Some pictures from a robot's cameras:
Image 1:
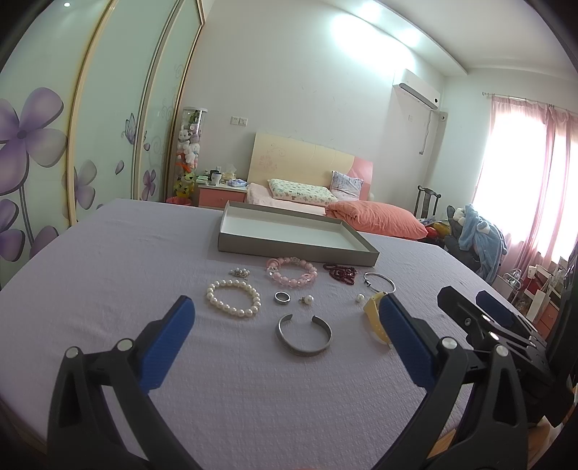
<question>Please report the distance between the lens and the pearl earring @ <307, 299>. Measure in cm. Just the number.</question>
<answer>30</answer>
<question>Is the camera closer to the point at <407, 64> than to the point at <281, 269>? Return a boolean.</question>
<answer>False</answer>
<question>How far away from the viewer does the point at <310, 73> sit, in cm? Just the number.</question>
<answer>202</answer>
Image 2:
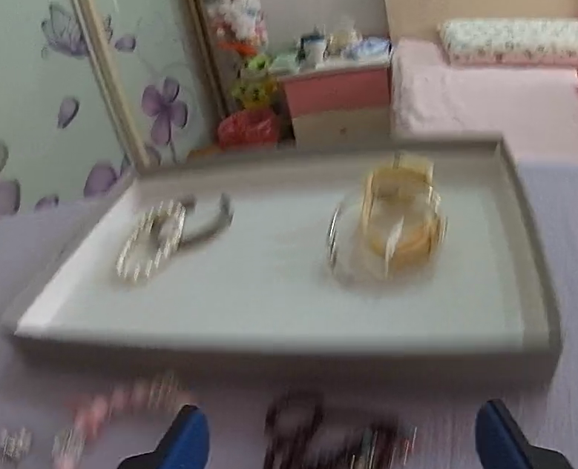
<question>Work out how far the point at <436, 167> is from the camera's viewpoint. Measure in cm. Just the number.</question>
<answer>33</answer>
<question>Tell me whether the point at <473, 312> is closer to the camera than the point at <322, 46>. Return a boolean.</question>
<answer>True</answer>
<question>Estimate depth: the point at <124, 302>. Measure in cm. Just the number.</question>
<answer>30</answer>
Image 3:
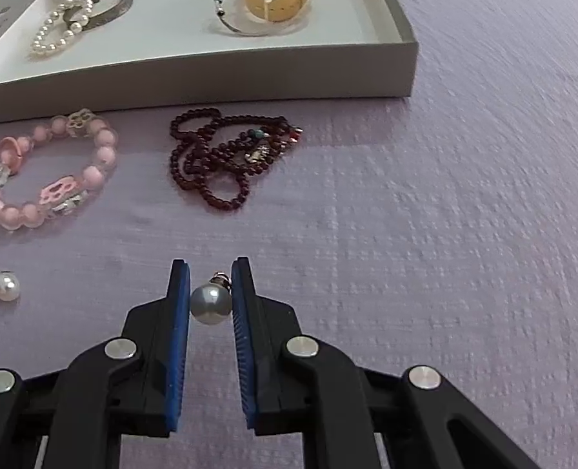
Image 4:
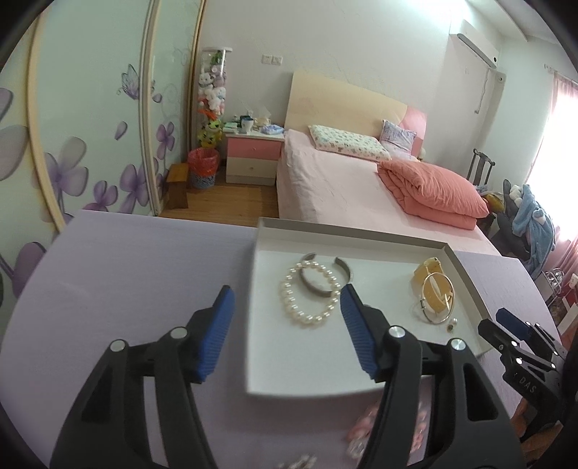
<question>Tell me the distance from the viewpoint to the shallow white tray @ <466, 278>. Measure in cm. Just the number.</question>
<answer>27</answer>
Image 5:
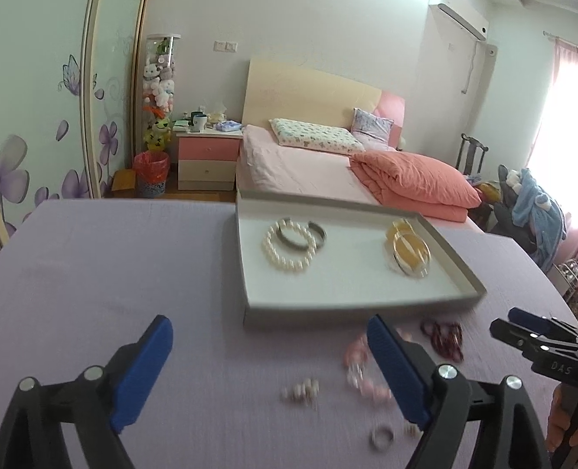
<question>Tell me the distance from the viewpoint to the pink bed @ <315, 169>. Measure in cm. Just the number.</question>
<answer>151</answer>
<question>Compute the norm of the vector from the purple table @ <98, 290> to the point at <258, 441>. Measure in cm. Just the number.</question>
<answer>20</answer>
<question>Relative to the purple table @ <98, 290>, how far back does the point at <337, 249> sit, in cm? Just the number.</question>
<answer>14</answer>
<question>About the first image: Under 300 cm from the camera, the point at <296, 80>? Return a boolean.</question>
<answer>True</answer>
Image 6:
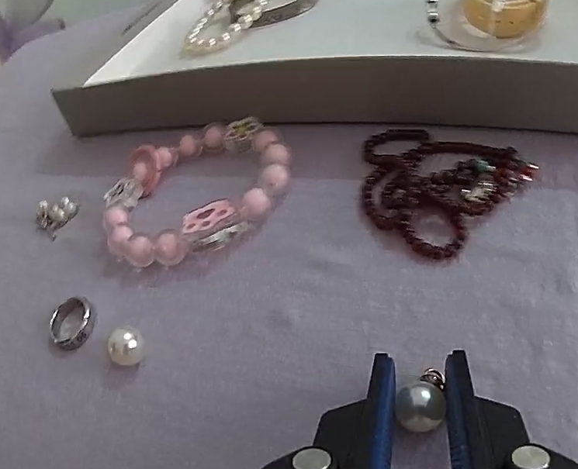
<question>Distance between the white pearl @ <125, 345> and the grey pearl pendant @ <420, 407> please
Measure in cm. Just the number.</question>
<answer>10</answer>
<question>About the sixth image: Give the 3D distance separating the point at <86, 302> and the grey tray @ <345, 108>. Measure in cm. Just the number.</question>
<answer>13</answer>
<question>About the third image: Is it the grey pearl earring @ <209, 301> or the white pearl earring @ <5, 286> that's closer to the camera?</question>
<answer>grey pearl earring</answer>
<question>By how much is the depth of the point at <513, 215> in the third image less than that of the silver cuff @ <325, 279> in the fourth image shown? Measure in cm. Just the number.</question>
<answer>10</answer>
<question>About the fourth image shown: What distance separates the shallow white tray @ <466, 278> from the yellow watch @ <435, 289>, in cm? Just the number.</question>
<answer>9</answer>
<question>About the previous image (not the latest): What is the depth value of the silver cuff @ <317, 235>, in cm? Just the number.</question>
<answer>37</answer>
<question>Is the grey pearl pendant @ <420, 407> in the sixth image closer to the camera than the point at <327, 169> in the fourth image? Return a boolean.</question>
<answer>True</answer>
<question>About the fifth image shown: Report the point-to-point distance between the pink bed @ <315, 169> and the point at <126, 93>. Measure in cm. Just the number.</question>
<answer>146</answer>
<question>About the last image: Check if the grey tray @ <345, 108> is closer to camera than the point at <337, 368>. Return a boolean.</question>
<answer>False</answer>
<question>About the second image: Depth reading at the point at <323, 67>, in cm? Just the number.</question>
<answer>183</answer>
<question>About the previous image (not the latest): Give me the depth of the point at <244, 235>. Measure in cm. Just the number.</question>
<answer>33</answer>
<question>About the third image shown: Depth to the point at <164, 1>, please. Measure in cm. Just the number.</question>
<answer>28</answer>
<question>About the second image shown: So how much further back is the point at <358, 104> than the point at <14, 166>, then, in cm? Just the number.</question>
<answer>82</answer>
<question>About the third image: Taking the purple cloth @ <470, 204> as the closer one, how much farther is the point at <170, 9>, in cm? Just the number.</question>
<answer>11</answer>
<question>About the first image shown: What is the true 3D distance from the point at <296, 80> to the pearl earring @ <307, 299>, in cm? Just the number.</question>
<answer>251</answer>
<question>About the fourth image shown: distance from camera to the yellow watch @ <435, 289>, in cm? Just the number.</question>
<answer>25</answer>
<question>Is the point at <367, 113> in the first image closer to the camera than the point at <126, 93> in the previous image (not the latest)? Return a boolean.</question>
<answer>False</answer>
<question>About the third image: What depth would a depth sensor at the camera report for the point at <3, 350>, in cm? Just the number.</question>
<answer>14</answer>
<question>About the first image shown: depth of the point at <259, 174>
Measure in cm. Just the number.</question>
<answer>229</answer>
